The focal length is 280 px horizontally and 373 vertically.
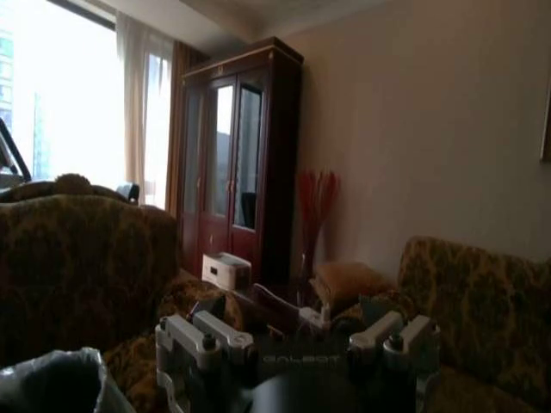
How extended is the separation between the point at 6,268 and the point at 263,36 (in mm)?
2774

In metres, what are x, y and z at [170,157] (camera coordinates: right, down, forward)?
(-1.373, -0.484, 3.496)

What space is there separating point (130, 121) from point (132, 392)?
278.5 centimetres

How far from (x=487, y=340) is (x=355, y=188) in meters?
1.216

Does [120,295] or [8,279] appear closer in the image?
[8,279]

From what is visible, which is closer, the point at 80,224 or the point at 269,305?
the point at 80,224

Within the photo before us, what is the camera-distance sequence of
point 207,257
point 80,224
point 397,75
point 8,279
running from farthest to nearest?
point 207,257
point 397,75
point 80,224
point 8,279

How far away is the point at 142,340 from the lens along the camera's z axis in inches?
49.56

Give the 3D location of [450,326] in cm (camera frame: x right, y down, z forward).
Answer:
(98.7, 50.8, 159.8)

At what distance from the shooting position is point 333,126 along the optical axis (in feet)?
8.312

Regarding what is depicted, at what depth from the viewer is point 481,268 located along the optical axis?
1.568 m

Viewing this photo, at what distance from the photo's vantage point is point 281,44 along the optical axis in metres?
2.527

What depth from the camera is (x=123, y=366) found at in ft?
3.702

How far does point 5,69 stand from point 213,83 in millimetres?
1892

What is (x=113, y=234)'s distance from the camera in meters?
1.384

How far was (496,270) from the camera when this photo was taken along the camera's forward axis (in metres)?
1.529

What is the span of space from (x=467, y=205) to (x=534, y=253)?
0.391 metres

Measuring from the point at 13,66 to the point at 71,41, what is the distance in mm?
540

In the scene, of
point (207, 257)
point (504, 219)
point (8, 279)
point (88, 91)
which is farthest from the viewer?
point (88, 91)

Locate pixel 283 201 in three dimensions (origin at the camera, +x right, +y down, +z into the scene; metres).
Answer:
(0.042, -0.055, 2.709)

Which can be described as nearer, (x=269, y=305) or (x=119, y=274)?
(x=119, y=274)

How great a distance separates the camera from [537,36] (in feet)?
5.401

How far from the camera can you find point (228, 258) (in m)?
2.485
